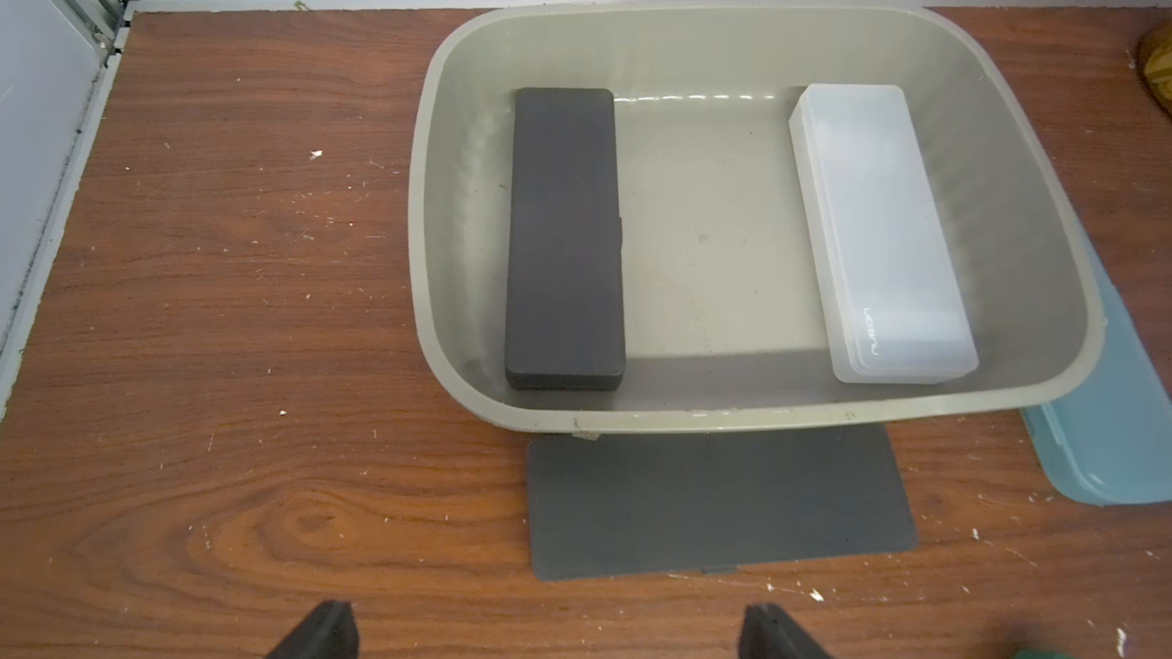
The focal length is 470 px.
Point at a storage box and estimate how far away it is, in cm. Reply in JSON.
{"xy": [708, 70], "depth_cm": 33.7}
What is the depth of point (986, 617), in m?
0.252
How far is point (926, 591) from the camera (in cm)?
25.6
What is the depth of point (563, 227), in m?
0.285
